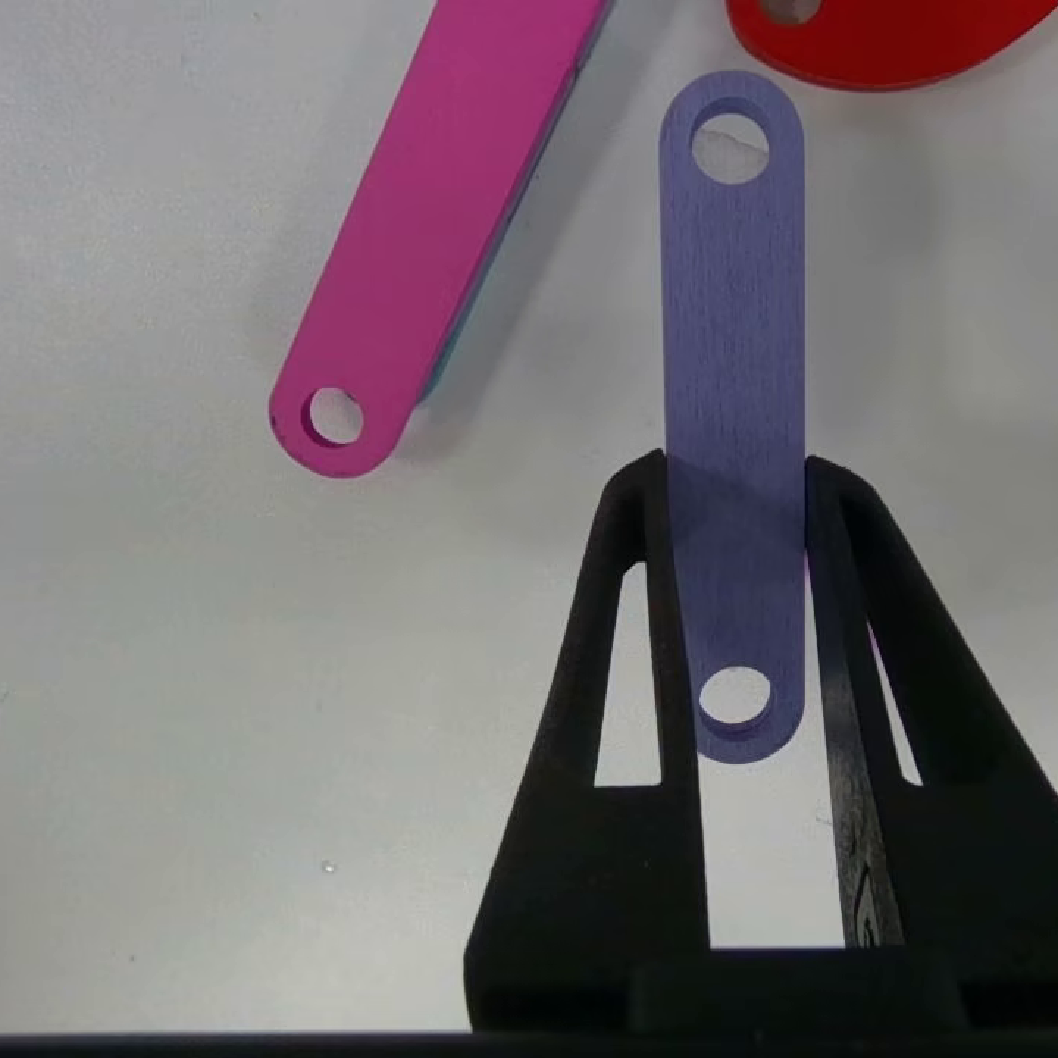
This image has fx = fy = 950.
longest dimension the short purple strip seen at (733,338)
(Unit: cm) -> about 9.1 cm
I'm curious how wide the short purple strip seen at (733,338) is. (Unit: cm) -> about 1.8 cm
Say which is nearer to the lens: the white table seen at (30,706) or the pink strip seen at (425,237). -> the pink strip
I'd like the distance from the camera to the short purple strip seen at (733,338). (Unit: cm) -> about 12.0 cm
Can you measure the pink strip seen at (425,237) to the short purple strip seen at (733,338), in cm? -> about 5.1 cm
